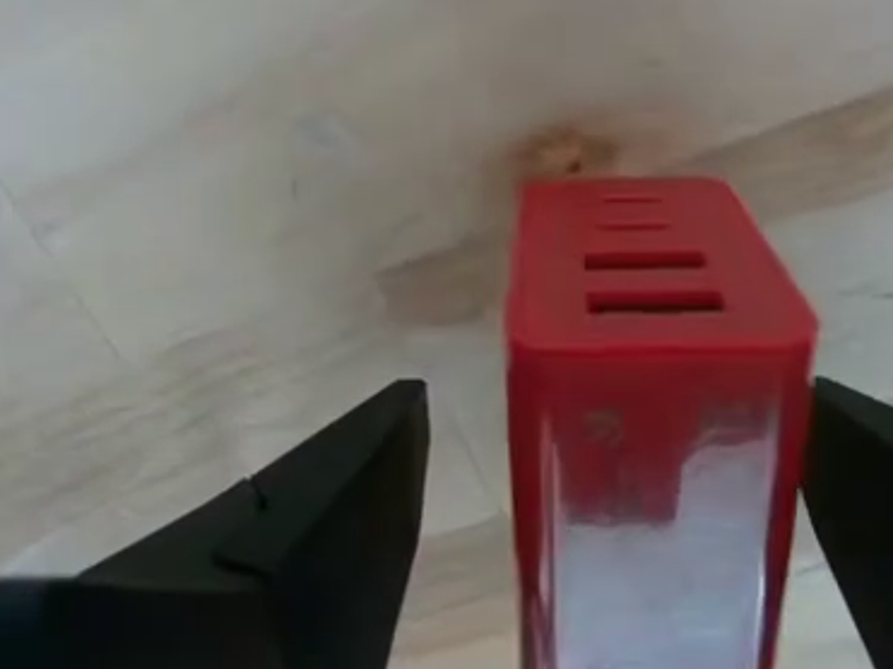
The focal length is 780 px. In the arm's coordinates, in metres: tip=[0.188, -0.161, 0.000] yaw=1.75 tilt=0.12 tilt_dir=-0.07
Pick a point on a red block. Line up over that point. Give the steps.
Red block: at (658, 311)
Going straight down, the gripper lands at: (605, 403)
Gap right in the picture ~ 0.004 m
Gap up in the picture ~ 0.027 m
Picture right, in the arm's axes = (cos(yaw), sin(yaw)) = (cos(1.75), sin(1.75)) = (-0.178, 0.984)
Picture up, in the arm's axes = (-sin(yaw), cos(yaw)) = (-0.984, -0.178)
Move = gap right * picture right + gap up * picture up = 0.004 * (-0.178, 0.984) + 0.027 * (-0.984, -0.178) = (-0.027, -0.001) m
Target = tip + move = (0.188, -0.161) + (-0.027, -0.001) = (0.161, -0.162) m
Distance to move = sqrt((-0.027)**2 + (-0.001)**2) = 0.027 m
Lined up before the move (within 0.02 m)? 0.027 >= 0.02, so no
